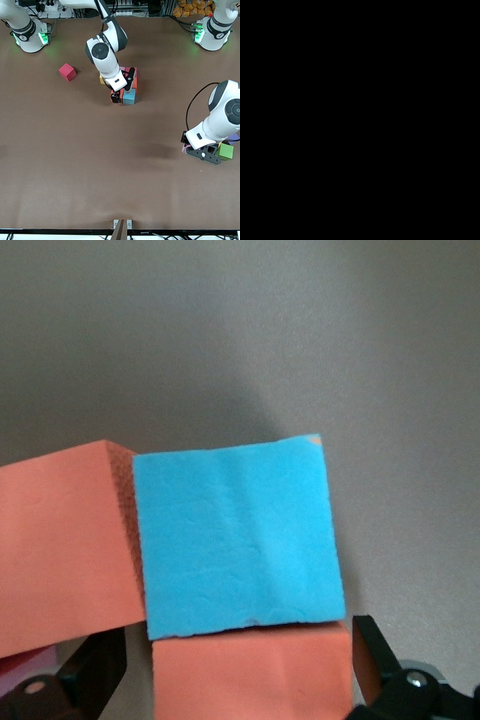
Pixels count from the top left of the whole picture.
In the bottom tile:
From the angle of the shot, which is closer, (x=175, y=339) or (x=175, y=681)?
(x=175, y=681)

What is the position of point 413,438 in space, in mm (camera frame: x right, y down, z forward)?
(83, -20, 180)

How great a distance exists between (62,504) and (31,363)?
112 millimetres

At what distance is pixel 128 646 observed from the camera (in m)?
0.180

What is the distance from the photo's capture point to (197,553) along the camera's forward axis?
0.123 meters

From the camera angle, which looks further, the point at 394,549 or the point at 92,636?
the point at 394,549

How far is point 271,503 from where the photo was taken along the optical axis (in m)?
0.122

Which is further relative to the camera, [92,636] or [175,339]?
[175,339]

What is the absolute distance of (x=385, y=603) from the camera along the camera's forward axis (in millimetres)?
173

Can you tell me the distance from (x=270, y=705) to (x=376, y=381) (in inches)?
5.80

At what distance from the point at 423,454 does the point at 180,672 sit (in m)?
0.141

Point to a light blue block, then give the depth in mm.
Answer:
[233, 540], 122 mm

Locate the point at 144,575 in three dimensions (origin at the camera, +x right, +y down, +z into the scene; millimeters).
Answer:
(-30, 30, 123)

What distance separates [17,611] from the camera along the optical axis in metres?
0.123

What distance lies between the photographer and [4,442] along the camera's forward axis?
0.650 ft

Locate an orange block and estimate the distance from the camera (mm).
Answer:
[254,675], 118 mm

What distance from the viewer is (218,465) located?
0.411ft

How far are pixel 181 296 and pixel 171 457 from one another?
11.3 cm

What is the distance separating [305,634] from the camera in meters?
0.119
